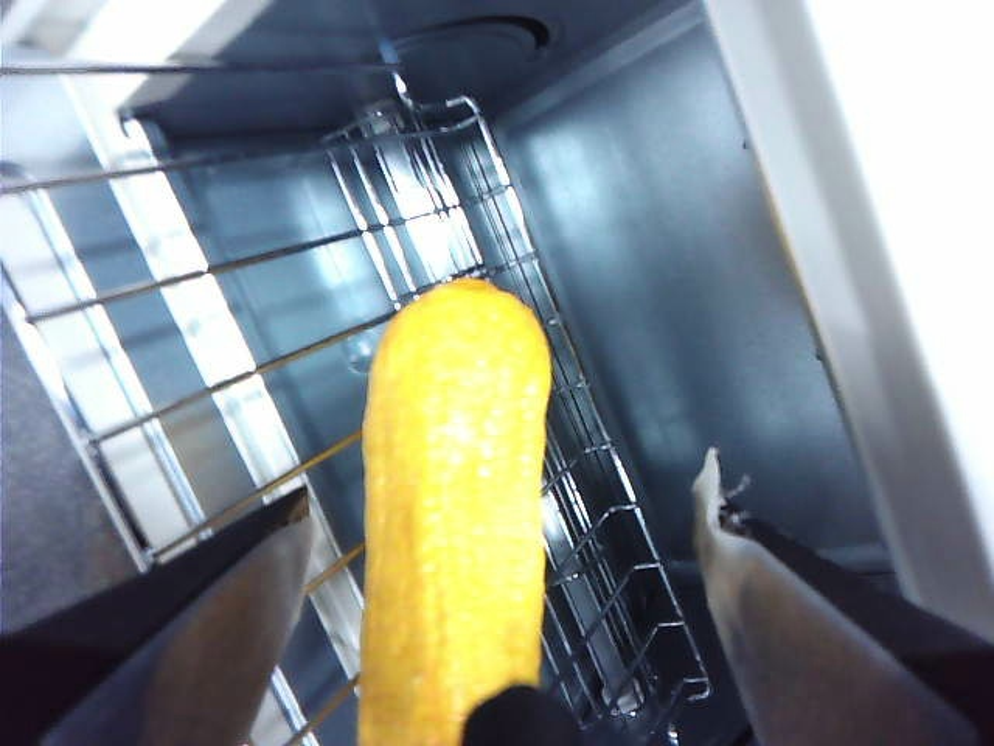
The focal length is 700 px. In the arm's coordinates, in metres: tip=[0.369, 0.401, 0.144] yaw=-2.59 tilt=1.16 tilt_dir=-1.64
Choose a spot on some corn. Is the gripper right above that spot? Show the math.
Corn: pixel (452, 468)
Going straight down, the gripper lands at: (508, 506)
Error right in the picture ≈ 0.000 m
Error up in the picture ≈ 0.011 m
Picture right, in the arm's axes = (cos(yaw), sin(yaw)) = (cos(-2.59), sin(-2.59)) = (-0.852, -0.524)
Picture up, in the arm's axes = (-sin(yaw), cos(yaw)) = (0.524, -0.852)
Move = error right · picture right + error up · picture up = 0.000 · (-0.852, -0.524) + 0.011 · (0.524, -0.852) = (0.006, -0.009) m
Target = tip + move = (0.369, 0.401) + (0.006, -0.009) = (0.375, 0.392) m
Distance to move = √(0.006² + (-0.009)²) = 0.011 m
Lined up (within 0.02 m)? 0.011 < 0.02, so yes
